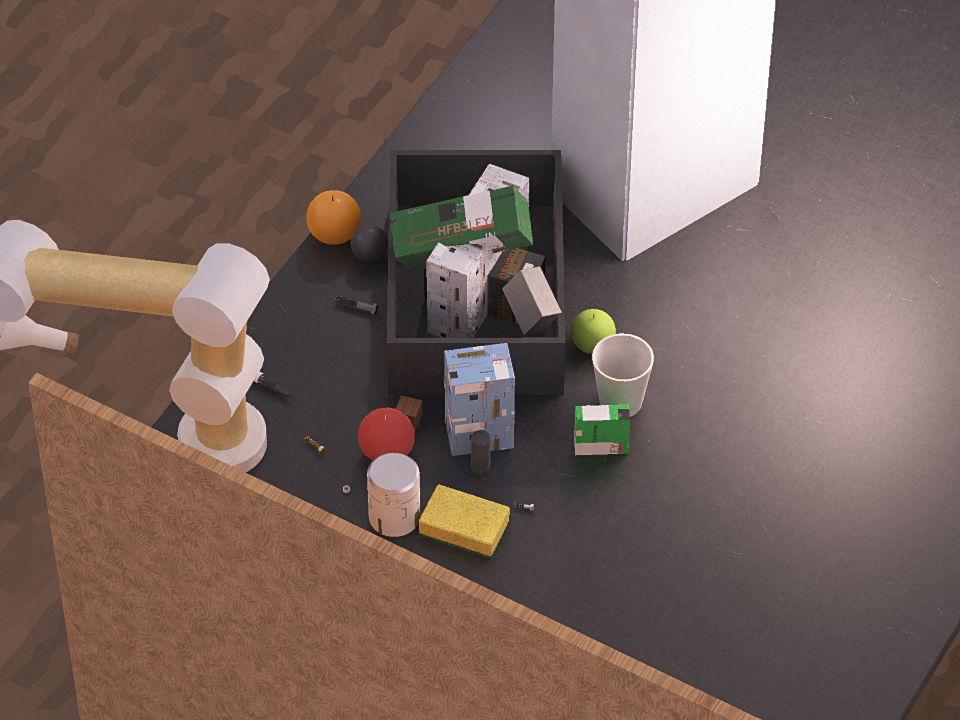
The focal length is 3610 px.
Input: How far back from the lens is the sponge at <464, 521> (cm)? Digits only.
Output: 516
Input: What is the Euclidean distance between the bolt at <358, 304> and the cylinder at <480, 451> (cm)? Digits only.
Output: 36
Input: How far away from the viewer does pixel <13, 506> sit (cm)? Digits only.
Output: 638
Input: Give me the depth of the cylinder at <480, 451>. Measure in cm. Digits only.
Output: 521
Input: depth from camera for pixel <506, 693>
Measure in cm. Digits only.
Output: 481
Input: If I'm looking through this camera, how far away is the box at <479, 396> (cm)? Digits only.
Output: 518
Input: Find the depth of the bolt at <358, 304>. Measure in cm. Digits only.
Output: 544
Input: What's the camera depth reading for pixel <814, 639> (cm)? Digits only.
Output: 507
